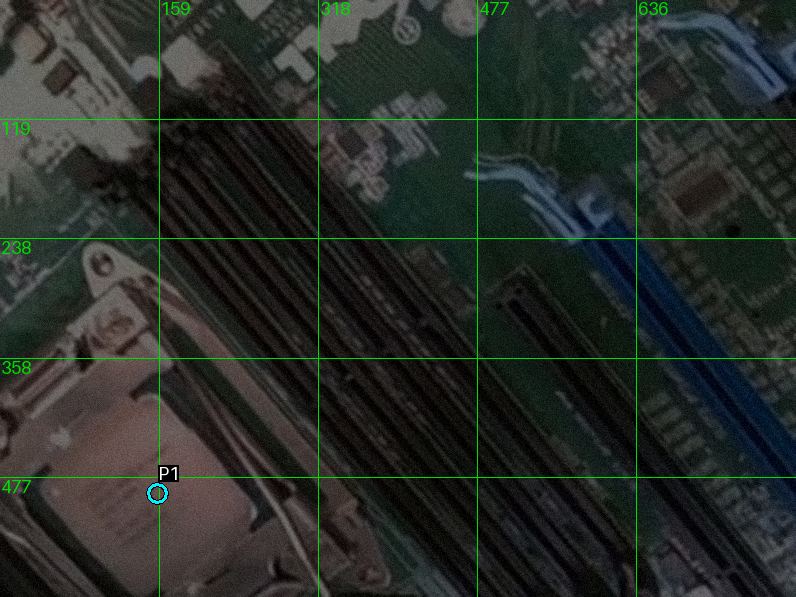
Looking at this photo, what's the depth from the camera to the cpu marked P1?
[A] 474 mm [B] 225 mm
B
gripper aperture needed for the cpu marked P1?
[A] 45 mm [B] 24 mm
A
